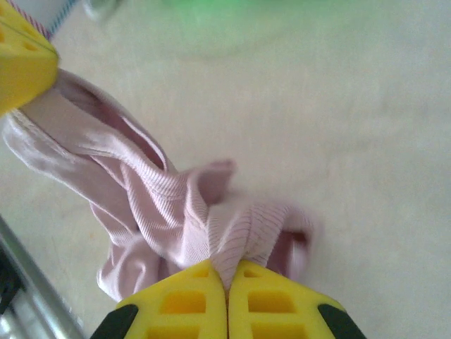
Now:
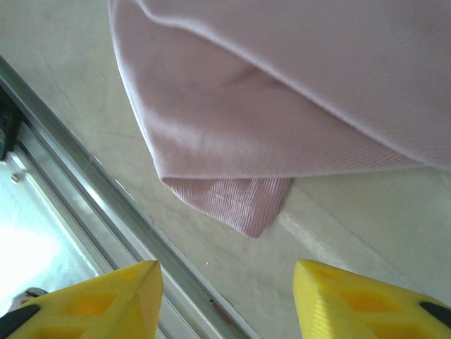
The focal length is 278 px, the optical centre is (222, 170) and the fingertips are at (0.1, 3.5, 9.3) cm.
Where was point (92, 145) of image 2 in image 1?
[78, 308]
